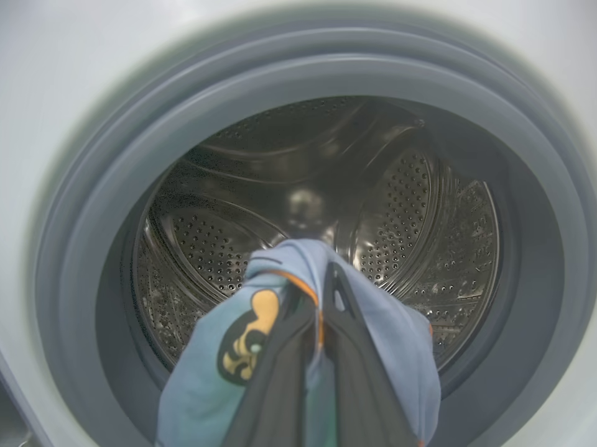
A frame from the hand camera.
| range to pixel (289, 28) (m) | 0.10 |
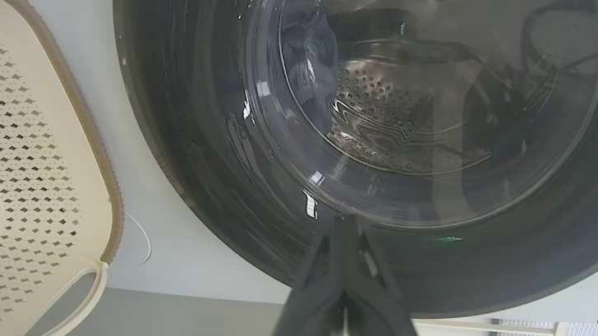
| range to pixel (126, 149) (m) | 0.44 |
